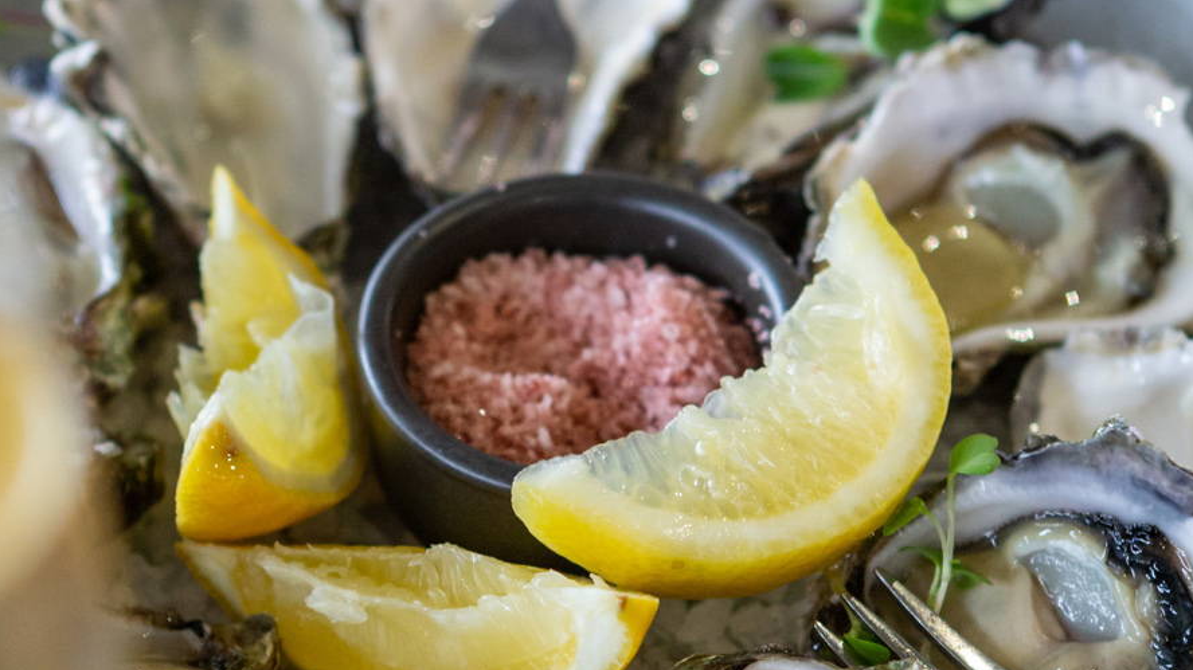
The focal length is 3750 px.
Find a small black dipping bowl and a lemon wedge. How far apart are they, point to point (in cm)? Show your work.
Small black dipping bowl: at (515, 224), depth: about 52.0 cm
Lemon wedge: at (431, 630), depth: about 46.4 cm
Difference across the image: about 5.2 cm
Depth difference = 52.0 - 46.4 = 5.6 cm
Total distance = sqrt(difference across the image^2 + depth difference^2) = sqrt(5.2^2 + 5.6^2) = 7.6 cm
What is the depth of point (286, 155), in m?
0.558
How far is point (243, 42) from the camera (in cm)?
56.0
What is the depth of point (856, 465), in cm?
46.6
